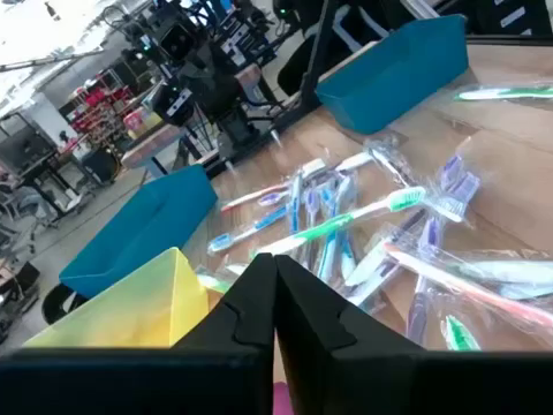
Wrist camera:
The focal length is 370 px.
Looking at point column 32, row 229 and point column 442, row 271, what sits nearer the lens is point column 442, row 271.
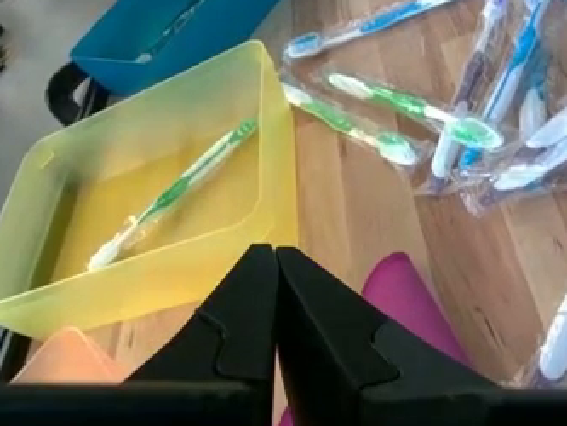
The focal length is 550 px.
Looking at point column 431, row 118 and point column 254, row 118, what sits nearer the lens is point column 431, row 118.
